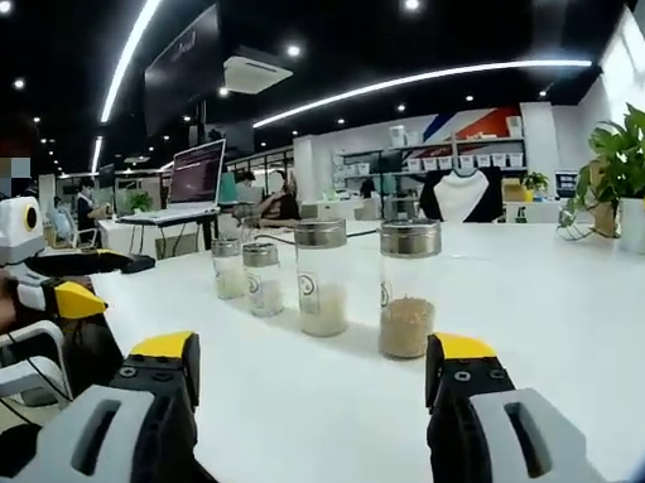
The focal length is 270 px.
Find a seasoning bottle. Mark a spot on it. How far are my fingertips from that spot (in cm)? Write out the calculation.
Where the fingertips would meet: pixel (334, 326), depth ≈ 12.8 cm
Seasoning bottle: pixel (260, 256), depth ≈ 32.0 cm
Ahead = object depth − fingertip depth = 32.0 − 12.8 = 19.2 cm
Right of the fingertips ≈ -7.5 cm
Down from the fingertips ≈ -0.8 cm
Straight-line distance = √(ahead² + right² + down²) = √(19.2² + (-7.5)² + (-0.8)²) = 20.6 cm
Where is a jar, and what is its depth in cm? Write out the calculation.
Location: (319, 237)
Edge pixels: (298, 278), (343, 278)
Size in the image = 343 − 298 = 45 px
Physical size ≈ 4.6 cm
Depth = focal length × physical size / size in the image = 270 × 4.6 / 45 = 27.6 cm
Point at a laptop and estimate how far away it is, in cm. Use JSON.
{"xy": [196, 167], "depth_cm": 94.8}
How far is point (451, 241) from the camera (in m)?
0.689
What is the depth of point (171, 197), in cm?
102.4
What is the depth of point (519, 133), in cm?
357.3
